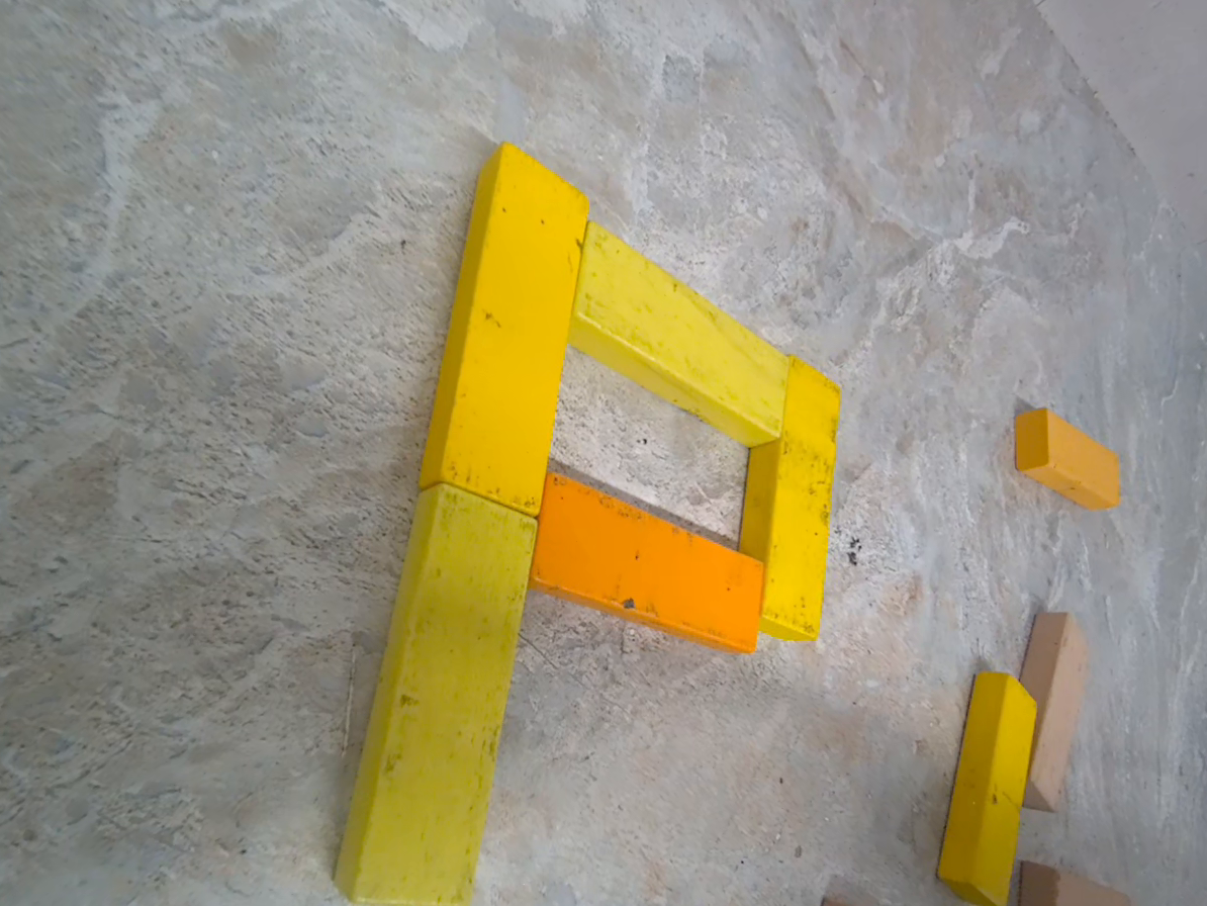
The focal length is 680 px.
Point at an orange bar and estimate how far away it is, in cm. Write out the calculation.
Pixel: (647, 563)
Endpoints: (631, 620), (664, 519)
Size in pixels = √((664 − 631)² + (620 − 519)²) = 106 px
Physical size ≈ 2.9 cm
Depth = focal length × physical size ÷ size in pixels = 680 × 2.9 ÷ 106 = 18.6 cm
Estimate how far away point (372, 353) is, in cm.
16.5
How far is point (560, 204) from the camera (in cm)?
18.2
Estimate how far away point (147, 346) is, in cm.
13.9
